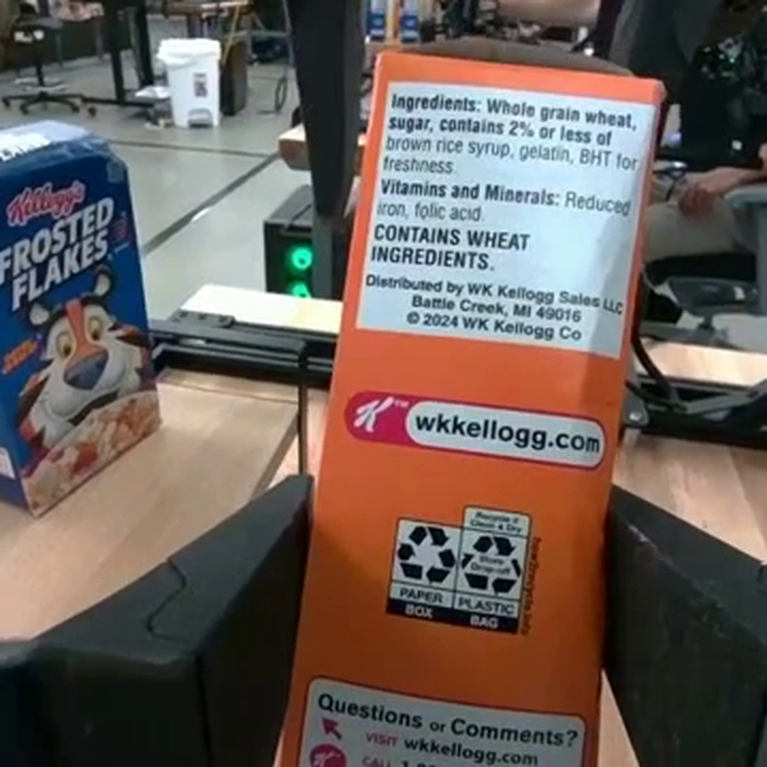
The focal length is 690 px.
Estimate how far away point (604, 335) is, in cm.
8.9
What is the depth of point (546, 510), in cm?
8.9
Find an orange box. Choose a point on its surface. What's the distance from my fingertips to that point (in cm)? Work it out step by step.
Where the fingertips would meet: at (451, 510), depth ≈ 11.0 cm
Orange box: at (452, 625), depth ≈ 8.9 cm
Ahead = object depth - fingertip depth = 8.9 - 11.0 = -2.1 cm
Right of the fingertips ≈ -0.2 cm
Down from the fingertips ≈ 1.1 cm
Distance = sqrt(ahead^2 + right^2 + down^2) = sqrt((-2.1)^2 + (-0.2)^2 + 1.1^2) = 2.4 cm
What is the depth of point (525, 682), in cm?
8.8
